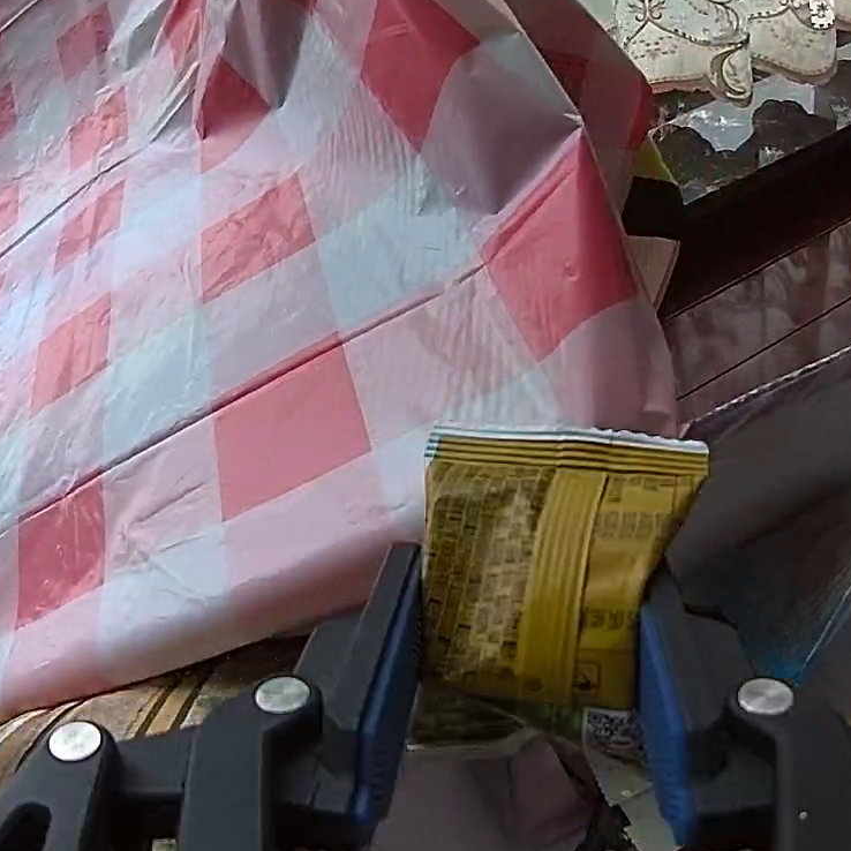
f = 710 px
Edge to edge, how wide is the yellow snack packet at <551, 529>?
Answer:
Approx. 3.6 cm
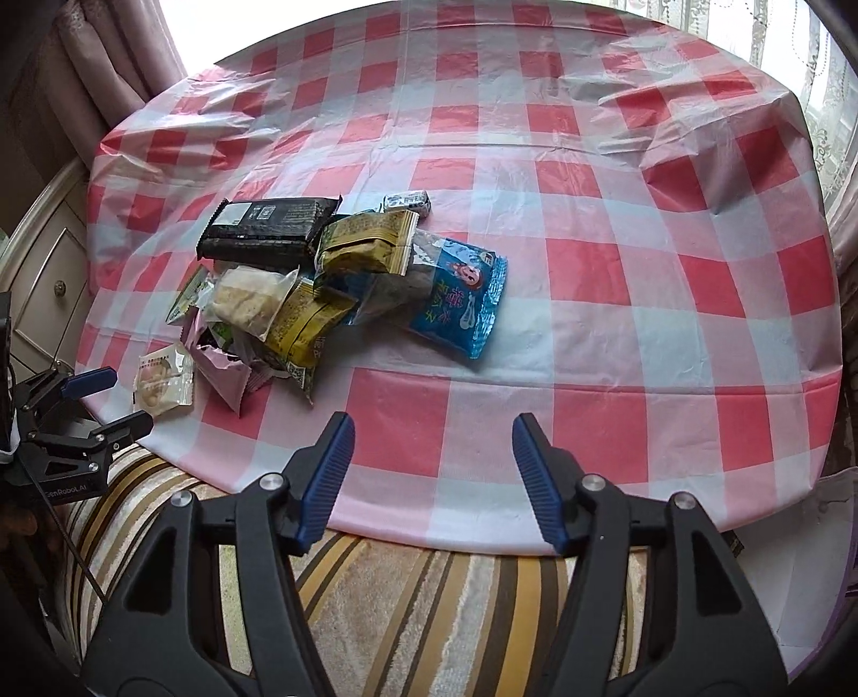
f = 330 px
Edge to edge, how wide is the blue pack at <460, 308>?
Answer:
Approx. 3.9 cm
